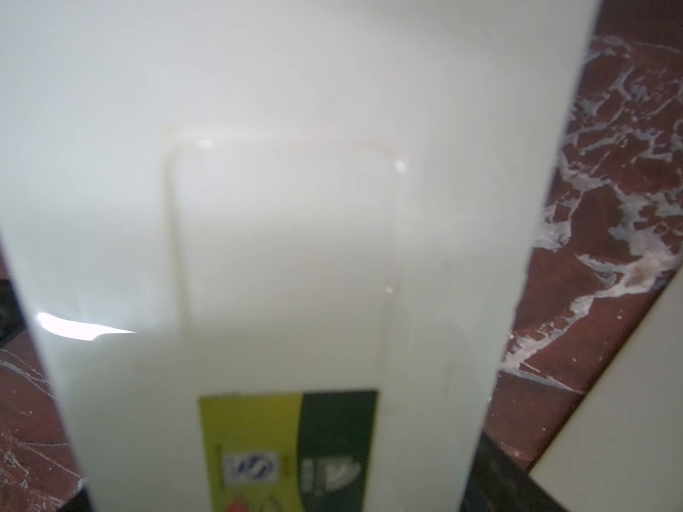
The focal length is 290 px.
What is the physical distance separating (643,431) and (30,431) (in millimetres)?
375

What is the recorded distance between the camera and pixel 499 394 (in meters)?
0.180

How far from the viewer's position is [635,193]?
0.498 ft

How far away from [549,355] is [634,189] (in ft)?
0.281

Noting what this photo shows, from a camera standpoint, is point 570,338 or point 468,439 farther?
point 570,338

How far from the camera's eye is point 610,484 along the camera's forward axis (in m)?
0.153

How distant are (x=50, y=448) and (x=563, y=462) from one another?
1.127ft

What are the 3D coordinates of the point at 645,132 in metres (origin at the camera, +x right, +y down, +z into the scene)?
(0.134, -0.052, 0.145)

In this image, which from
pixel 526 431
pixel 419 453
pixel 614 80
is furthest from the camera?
pixel 526 431

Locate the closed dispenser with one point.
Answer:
(259,221)

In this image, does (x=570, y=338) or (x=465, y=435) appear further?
(x=570, y=338)

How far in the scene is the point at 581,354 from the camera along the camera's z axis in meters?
0.173

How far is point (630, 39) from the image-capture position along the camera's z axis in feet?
0.445

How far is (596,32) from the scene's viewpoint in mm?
134

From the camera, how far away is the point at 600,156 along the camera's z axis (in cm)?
14.7

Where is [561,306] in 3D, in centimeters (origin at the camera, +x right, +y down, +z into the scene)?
(11.3, 2.4, 16.6)

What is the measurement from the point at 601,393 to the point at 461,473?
0.509 ft

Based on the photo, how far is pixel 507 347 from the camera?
172 millimetres
